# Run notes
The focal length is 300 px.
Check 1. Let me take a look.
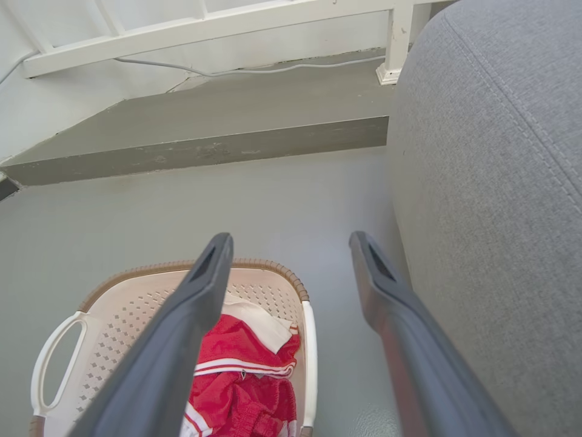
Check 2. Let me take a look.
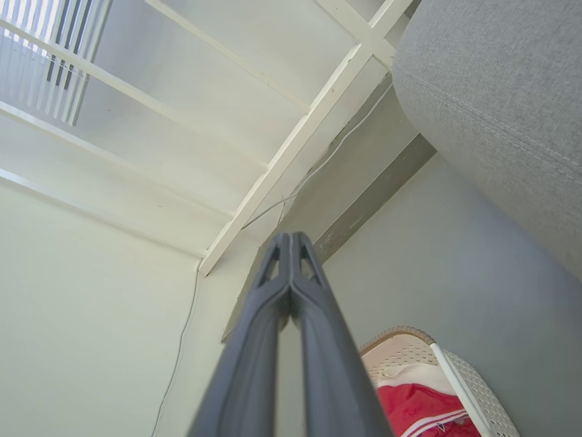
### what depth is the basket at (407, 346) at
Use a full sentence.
The camera is separated from the basket at (407, 346) by 0.439 m.

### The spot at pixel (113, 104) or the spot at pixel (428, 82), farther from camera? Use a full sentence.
In this photo, of the spot at pixel (113, 104) and the spot at pixel (428, 82), the more distant one is the spot at pixel (113, 104).

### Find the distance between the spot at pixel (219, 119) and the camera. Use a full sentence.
The distance from the camera to the spot at pixel (219, 119) is 0.876 m.

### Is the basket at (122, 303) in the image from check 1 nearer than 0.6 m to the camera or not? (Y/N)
Y

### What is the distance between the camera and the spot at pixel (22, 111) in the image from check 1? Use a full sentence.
The estimated depth of the spot at pixel (22, 111) in the image from check 1 from the camera is 0.677 m.

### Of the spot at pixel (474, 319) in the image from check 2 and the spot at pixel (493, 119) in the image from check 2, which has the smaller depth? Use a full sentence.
The nearer to the camera, of the spot at pixel (474, 319) in the image from check 2 and the spot at pixel (493, 119) in the image from check 2, is the spot at pixel (493, 119) in the image from check 2.

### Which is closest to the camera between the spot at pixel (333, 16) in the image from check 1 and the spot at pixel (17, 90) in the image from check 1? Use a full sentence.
When the spot at pixel (333, 16) in the image from check 1 and the spot at pixel (17, 90) in the image from check 1 are compared by distance to the camera, the closer is the spot at pixel (333, 16) in the image from check 1.

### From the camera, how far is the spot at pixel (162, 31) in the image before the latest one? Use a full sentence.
The range from the camera to the spot at pixel (162, 31) in the image before the latest one is 0.583 m.

